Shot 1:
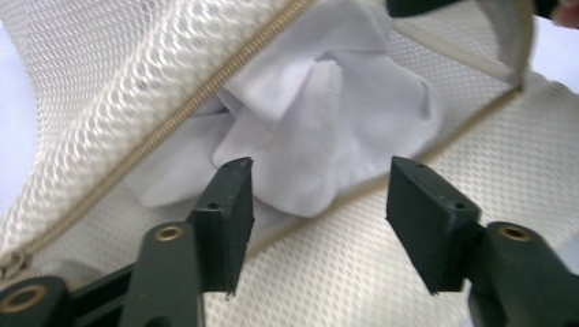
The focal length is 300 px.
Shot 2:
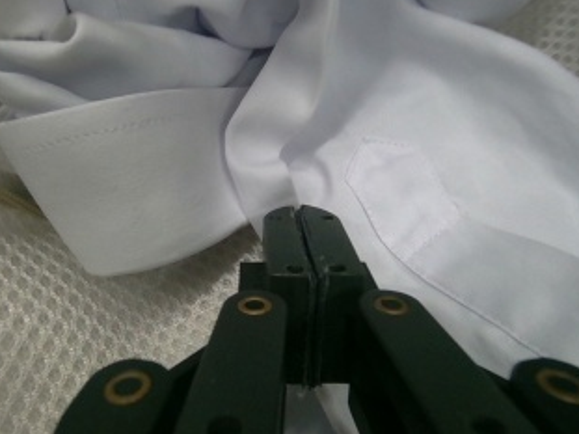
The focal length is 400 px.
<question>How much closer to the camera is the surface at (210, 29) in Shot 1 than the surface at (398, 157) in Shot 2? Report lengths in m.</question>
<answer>0.052 metres</answer>
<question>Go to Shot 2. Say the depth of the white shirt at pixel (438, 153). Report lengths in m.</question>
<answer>about 0.146 metres</answer>
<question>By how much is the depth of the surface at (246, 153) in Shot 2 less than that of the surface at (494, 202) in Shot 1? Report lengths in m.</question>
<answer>0.023 metres</answer>
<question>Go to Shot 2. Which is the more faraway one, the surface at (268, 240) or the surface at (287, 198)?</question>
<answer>the surface at (287, 198)</answer>
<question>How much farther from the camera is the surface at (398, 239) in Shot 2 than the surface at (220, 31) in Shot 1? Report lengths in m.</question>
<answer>0.035 metres</answer>
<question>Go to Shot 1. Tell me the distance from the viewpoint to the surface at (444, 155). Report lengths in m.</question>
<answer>about 0.169 metres</answer>
